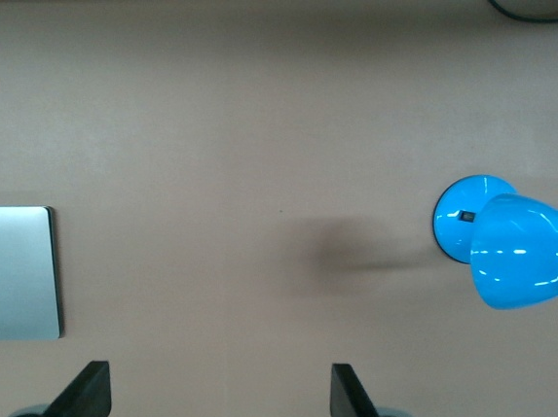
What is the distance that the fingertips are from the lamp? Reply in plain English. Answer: Approximately 31.7 cm.
